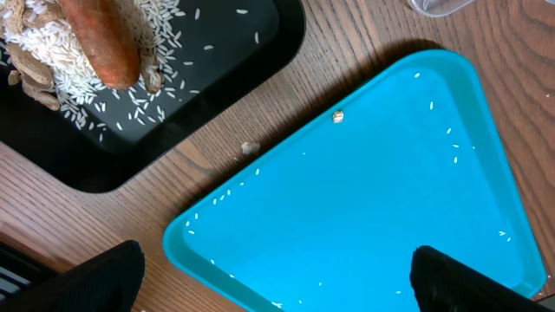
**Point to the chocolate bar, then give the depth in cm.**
can't see any chocolate bar

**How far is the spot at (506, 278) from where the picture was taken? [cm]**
37.2

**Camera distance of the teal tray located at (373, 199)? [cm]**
27.2

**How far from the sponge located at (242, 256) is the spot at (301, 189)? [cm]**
not in frame

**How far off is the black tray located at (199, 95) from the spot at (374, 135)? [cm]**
14.3

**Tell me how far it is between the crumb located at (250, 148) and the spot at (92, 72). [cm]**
12.1

